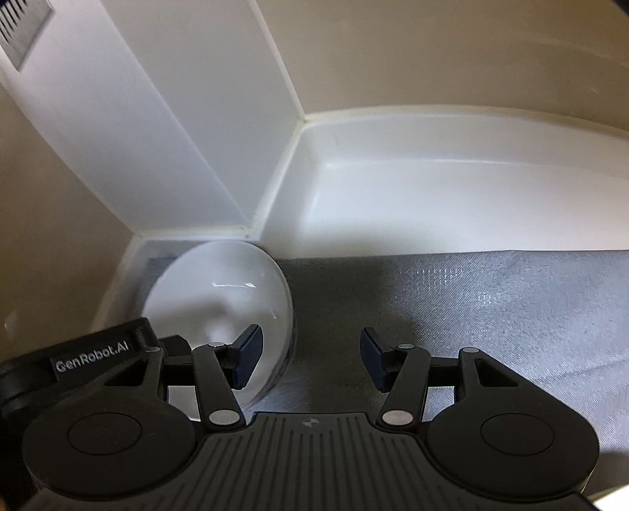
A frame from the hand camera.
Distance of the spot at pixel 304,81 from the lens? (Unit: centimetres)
25.8 centimetres

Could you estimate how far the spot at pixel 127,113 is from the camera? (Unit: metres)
0.142 metres

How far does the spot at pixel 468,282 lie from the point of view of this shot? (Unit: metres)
0.200 metres

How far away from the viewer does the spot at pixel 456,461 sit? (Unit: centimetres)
4.1 centimetres

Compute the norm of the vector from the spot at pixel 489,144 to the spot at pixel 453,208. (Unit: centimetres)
8.7 centimetres

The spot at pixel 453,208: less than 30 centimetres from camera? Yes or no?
yes

